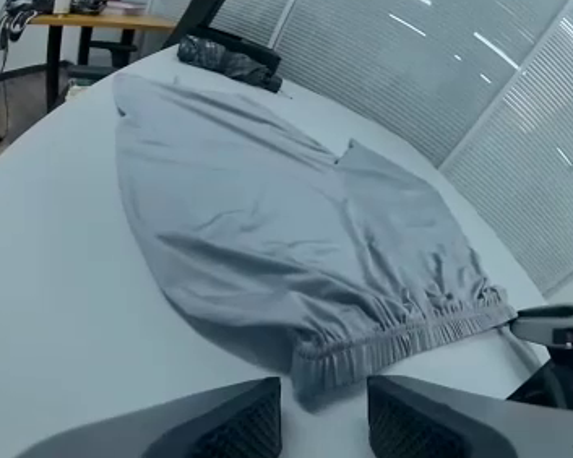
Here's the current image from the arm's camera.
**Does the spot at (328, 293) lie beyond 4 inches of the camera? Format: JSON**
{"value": true}

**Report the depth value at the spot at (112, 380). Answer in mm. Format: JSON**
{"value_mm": 87}

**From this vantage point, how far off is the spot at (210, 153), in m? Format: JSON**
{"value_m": 0.253}

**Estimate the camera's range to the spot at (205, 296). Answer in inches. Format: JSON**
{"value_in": 5.5}

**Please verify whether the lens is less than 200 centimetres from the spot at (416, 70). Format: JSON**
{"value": true}

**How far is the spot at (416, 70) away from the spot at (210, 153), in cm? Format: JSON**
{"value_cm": 116.2}

